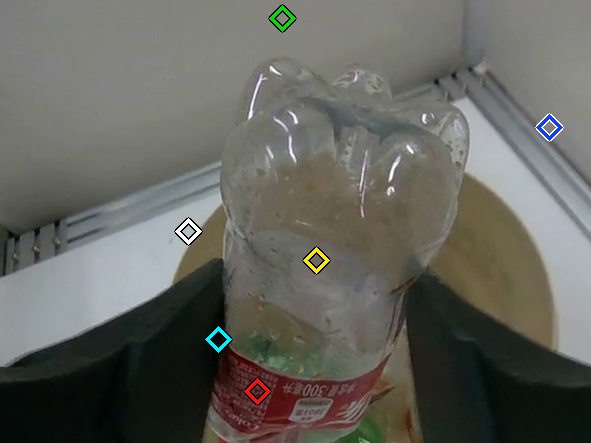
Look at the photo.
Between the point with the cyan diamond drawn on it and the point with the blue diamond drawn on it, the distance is 63 cm.
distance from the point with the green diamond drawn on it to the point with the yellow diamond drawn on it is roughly 57 cm
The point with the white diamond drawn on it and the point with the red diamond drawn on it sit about 55 cm from each other.
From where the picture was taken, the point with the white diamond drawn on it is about 66 cm away.
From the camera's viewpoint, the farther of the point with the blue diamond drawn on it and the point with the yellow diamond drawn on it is the point with the blue diamond drawn on it.
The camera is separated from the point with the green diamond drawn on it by 61 cm.
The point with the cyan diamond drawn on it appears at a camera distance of 14 cm.
